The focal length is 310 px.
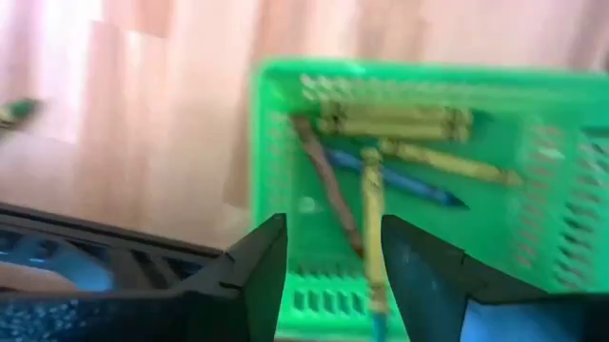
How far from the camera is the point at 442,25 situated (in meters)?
0.163

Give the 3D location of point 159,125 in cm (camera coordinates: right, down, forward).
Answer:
(-8.4, -2.8, 17.5)

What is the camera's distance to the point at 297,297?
156 millimetres

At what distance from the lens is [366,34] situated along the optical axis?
16.4 cm

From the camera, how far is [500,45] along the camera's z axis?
164mm

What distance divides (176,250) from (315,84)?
125 millimetres

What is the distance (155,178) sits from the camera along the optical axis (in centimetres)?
18.1

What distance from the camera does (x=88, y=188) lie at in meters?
0.183

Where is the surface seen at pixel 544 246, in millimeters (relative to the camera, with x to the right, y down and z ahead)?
(123, 38, 157)

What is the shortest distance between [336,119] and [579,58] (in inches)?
5.36

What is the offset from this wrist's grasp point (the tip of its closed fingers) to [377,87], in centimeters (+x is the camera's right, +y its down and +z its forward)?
(1.9, -5.5, 1.7)

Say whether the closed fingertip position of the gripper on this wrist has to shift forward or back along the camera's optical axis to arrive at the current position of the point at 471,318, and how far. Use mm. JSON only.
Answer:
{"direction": "back", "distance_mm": 51}

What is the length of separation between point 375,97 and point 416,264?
0.283ft

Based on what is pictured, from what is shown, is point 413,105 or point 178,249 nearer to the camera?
point 413,105

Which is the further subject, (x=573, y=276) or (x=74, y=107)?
(x=74, y=107)

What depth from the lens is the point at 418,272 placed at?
0.079 meters

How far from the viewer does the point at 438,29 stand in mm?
163

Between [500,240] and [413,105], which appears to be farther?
[500,240]

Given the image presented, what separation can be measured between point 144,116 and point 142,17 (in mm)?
53

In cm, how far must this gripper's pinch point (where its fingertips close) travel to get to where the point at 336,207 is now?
5.6

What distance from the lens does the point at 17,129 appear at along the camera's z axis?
17.6cm

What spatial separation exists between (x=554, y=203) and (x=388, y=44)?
11.7 cm

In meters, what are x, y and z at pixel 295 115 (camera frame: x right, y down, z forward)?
(-0.006, -0.030, 0.158)

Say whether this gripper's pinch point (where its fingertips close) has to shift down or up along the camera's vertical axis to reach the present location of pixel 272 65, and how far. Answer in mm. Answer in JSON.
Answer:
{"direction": "up", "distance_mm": 59}

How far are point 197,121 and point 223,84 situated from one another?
2.6 cm
